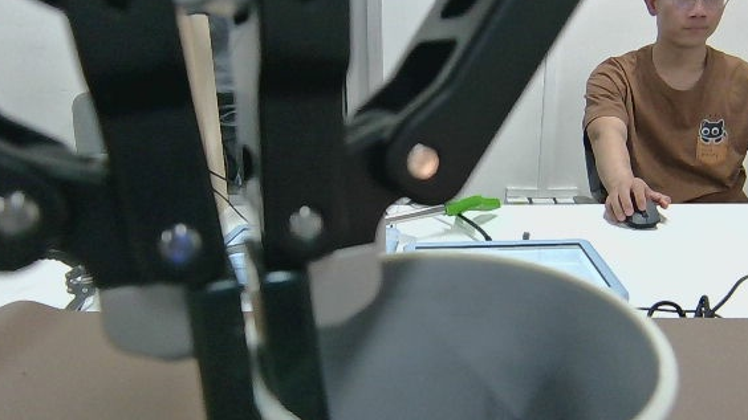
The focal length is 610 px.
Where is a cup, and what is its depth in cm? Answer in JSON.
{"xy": [501, 394], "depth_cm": 15.9}
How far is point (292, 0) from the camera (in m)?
0.084
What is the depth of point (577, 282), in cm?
14.3
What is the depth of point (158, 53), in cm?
7.8
